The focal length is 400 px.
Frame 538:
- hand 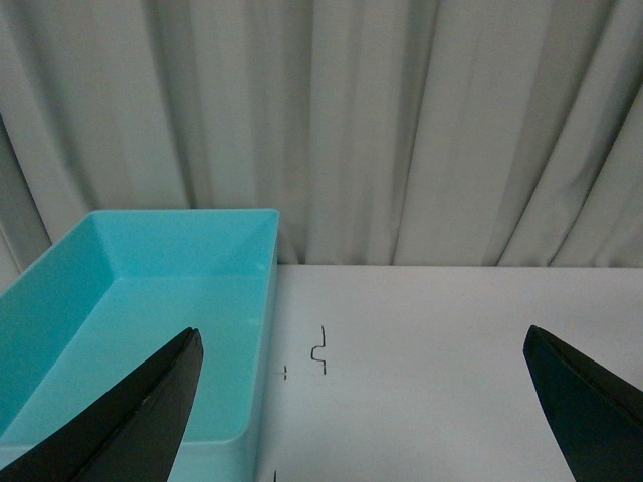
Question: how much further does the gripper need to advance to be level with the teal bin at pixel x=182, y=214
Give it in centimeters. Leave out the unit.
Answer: 37.9

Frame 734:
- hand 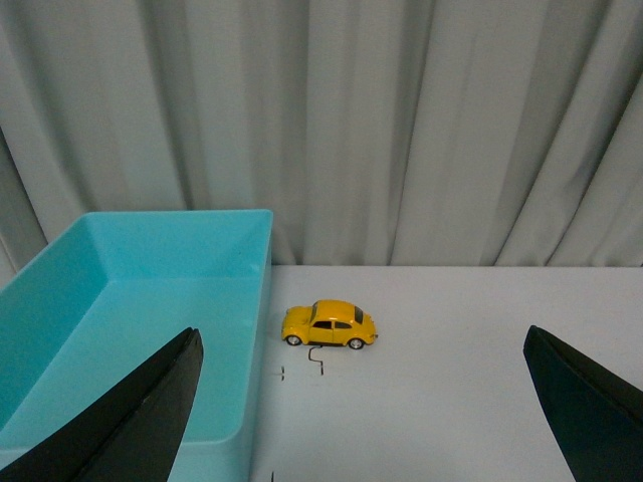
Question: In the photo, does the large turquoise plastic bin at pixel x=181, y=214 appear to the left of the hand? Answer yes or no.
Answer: yes

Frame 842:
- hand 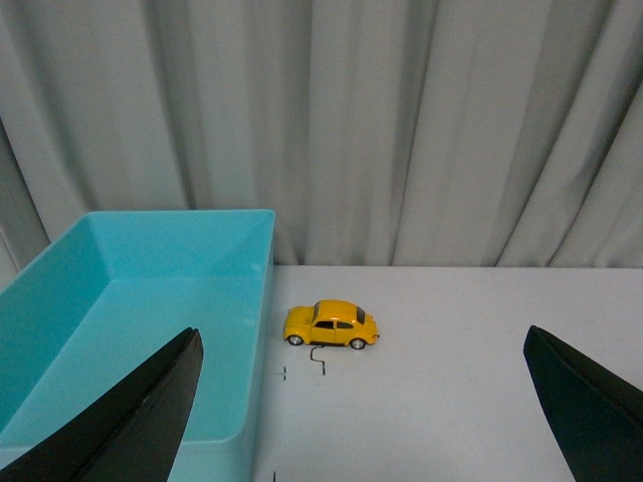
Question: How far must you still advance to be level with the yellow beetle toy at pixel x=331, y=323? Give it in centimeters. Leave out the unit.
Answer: 25.8

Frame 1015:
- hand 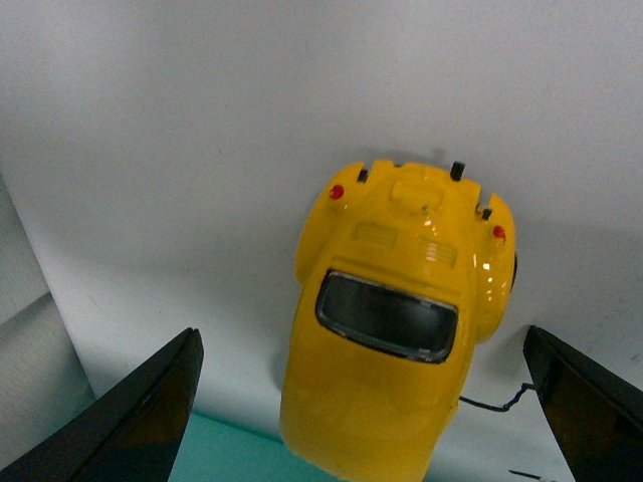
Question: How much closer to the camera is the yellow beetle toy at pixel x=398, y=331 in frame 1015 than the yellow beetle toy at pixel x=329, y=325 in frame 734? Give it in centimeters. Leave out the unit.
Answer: 36.2

